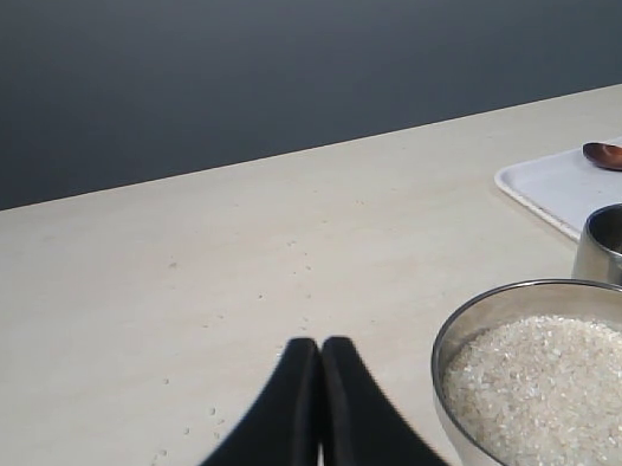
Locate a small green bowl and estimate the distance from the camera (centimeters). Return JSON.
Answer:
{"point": null, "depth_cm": null}
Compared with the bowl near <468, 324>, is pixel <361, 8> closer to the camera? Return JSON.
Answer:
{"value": false}
